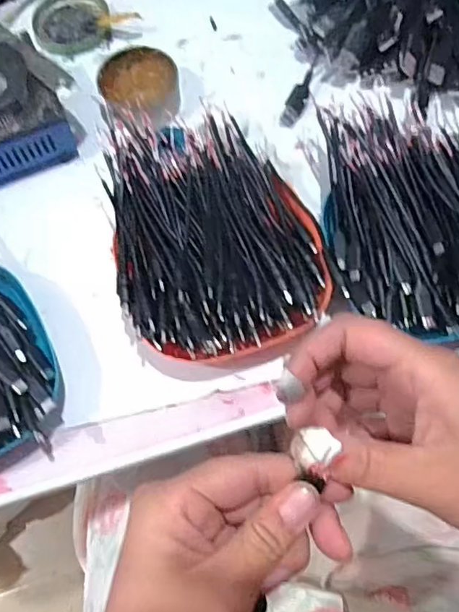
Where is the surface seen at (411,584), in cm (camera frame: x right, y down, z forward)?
(14.1, 21.5, 40.6)

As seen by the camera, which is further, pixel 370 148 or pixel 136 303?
pixel 370 148

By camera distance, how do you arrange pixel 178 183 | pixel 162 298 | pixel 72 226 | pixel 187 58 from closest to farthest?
pixel 162 298 < pixel 178 183 < pixel 72 226 < pixel 187 58

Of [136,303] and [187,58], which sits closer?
[136,303]

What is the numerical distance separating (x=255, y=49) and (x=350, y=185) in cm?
18.3

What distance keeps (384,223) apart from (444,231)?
38 millimetres

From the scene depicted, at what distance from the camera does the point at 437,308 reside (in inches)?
13.60

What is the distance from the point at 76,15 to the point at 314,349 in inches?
16.38

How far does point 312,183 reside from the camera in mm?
430

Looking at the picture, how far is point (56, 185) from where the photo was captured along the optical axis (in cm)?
44.0

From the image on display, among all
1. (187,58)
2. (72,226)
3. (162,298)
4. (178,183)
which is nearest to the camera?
(162,298)

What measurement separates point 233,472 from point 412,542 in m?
0.268

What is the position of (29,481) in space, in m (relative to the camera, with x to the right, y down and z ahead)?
(-0.132, 0.116, 0.347)

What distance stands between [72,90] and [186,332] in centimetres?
21.0

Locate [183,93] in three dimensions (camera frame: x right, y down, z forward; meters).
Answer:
(-0.038, -0.174, 0.464)

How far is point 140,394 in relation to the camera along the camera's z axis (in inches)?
14.48

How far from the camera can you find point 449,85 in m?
0.443

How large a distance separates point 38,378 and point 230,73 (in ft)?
0.995

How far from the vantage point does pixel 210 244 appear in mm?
352

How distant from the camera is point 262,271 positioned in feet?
1.148

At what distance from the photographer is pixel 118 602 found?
20.1 cm

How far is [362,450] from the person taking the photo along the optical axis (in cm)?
21.5
